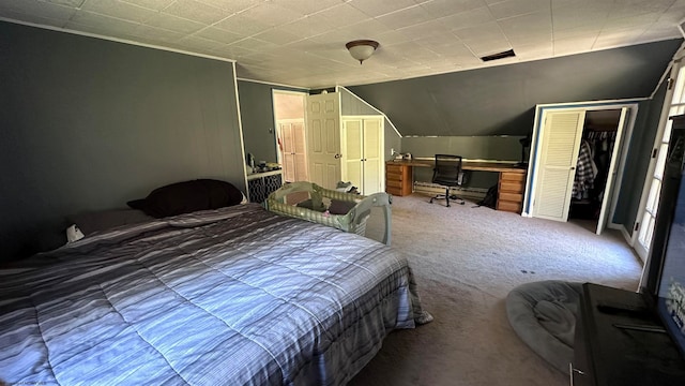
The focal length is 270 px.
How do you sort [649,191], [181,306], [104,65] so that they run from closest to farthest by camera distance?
[181,306] → [104,65] → [649,191]

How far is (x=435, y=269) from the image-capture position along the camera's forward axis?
2785 millimetres

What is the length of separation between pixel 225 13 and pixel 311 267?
186 centimetres

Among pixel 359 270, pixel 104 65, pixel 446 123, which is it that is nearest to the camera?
pixel 359 270

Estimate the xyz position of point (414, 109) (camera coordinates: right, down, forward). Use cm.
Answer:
(139, -159, 523)

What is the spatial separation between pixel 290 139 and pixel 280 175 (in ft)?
8.25

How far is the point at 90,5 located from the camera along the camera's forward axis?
5.85 feet

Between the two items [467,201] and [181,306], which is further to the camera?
[467,201]

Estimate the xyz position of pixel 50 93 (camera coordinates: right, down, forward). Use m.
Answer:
(-2.30, -0.78, 2.15)

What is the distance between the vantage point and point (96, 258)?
1.72 m

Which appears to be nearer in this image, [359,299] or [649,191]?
[359,299]

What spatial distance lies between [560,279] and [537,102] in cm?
280

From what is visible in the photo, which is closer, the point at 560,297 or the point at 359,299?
the point at 359,299

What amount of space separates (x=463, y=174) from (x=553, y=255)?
2.57 metres

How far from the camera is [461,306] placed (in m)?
2.21

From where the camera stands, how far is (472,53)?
3072mm

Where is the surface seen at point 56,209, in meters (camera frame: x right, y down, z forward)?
(-2.35, 0.14, 2.24)

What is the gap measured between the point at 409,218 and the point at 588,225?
2.44 m

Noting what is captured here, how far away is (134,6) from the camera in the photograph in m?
1.81

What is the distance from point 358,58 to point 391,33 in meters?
0.43

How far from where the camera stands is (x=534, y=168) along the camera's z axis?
13.3ft

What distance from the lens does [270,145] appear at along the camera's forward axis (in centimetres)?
480

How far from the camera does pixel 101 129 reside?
2.40m
